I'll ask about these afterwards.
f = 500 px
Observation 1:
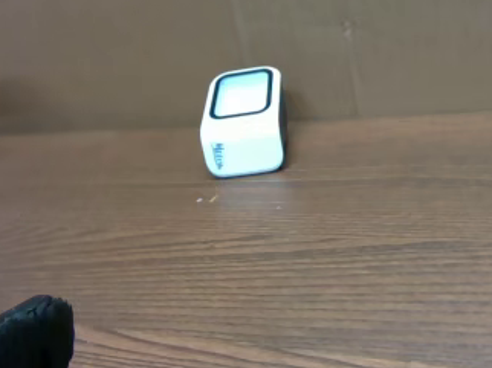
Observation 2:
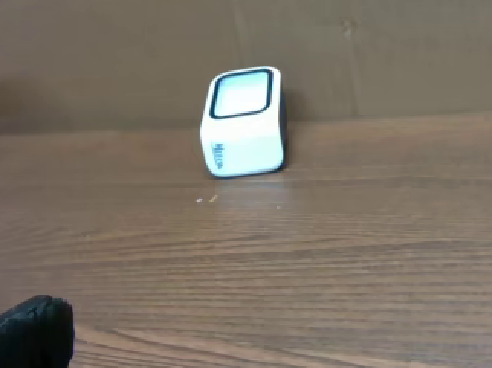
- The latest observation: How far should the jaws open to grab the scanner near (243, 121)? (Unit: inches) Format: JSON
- {"value_in": 3.7}
